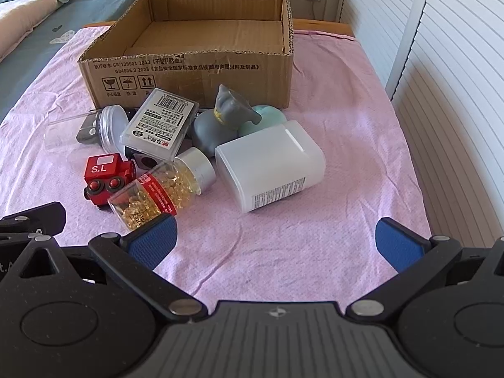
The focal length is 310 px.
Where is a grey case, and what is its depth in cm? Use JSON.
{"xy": [161, 122], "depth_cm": 28.5}
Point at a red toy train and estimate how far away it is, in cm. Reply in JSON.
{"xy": [107, 174], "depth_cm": 25.3}
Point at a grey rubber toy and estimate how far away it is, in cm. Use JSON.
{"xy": [223, 120], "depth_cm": 28.9}
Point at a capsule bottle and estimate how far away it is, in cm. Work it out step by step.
Pixel: (159, 189)
Opposite edges: (150, 170), (178, 211)
Apparent size = √((178 − 150)² + (211 − 170)²) = 50 px
Actual size ≈ 4.0 cm
Depth = focal length × actual size / apparent size = 310 × 4.0 / 50 = 24.8 cm
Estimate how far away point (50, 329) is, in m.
0.039
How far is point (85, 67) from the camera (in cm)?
30.0
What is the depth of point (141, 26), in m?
0.464
